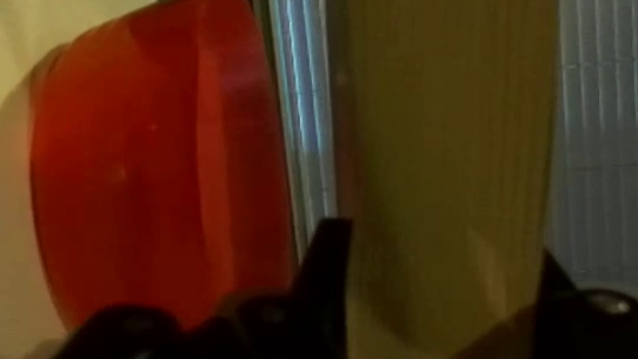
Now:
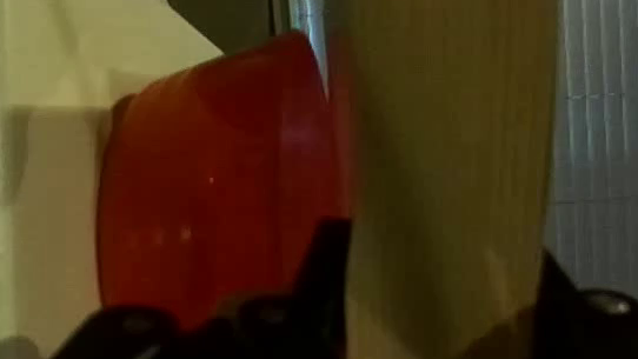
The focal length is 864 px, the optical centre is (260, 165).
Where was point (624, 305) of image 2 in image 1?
on the gripper
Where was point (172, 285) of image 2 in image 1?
[105, 219]
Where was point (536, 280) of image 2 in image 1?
on the gripper
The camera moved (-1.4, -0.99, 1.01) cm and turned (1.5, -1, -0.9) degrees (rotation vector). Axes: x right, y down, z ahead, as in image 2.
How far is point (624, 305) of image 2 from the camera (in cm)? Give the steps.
Same point in image 1: it moves with the camera, so can't triangulate
Estimated depth ~ 12.9 cm
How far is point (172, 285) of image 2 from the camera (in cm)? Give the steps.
Same point in image 1: (105, 219)
Lens distortion: small
Corrected for the turn = (105, 219) rotated by (-1.5, 1, 0.9) degrees = (119, 239)
Parallax in x = 119 - 172 = -53 px
Pixels from centre = 119 - 260 = -141 px
Depth = (focal length * move right - pixels from centre * move ahead) / parallax = (864 * (-1.4) - (-141) * 1.01) / (-53) = (-1209.6 - (-142.41)) / (-53) = -1067.19 / (-53) = 20.1 cm
